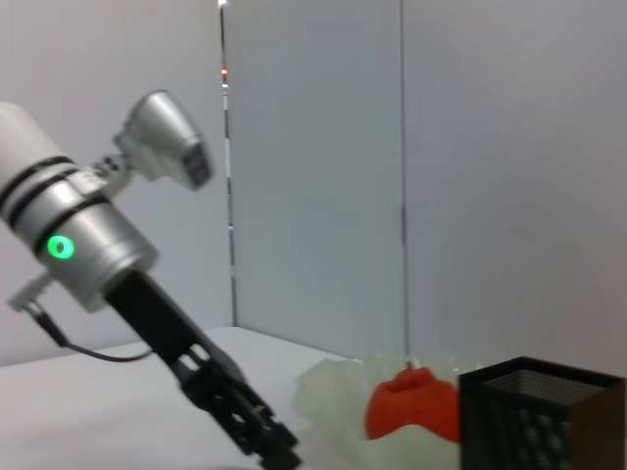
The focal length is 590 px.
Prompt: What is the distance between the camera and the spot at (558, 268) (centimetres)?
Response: 55.9 centimetres.

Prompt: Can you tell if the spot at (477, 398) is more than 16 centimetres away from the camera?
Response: yes

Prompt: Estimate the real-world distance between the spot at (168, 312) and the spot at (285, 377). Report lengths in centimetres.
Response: 35.3 centimetres or so.

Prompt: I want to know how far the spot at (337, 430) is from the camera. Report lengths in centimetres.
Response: 46.3 centimetres or so.

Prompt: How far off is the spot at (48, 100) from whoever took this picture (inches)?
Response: The camera is 32.7 inches from the spot at (48, 100).

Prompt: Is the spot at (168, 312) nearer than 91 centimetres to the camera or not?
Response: yes

